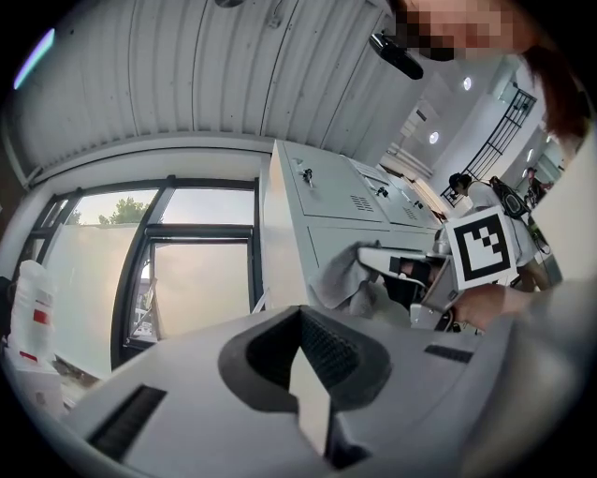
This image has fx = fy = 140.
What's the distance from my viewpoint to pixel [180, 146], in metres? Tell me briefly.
Maybe 1.01 m.
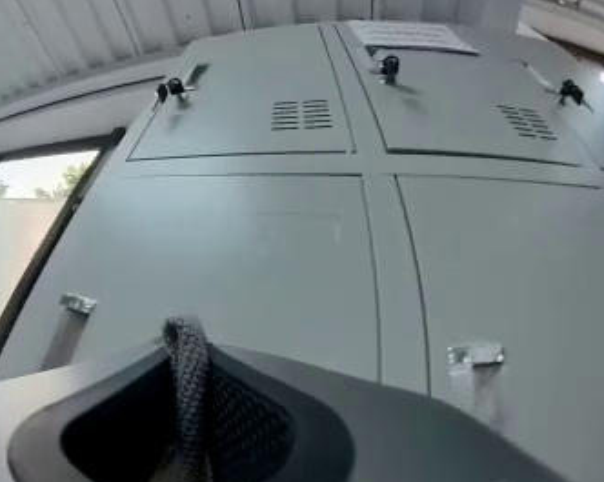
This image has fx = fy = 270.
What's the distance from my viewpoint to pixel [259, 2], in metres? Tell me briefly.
Maybe 1.23 m.
